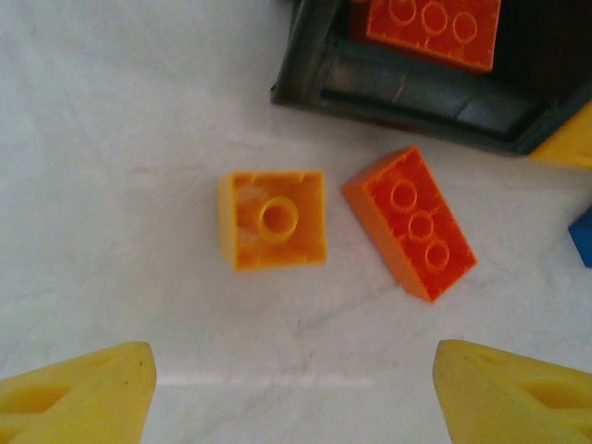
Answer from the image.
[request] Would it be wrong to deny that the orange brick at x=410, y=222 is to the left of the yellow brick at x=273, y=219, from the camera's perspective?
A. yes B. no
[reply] B.
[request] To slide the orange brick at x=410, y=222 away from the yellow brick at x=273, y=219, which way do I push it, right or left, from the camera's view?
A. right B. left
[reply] A.
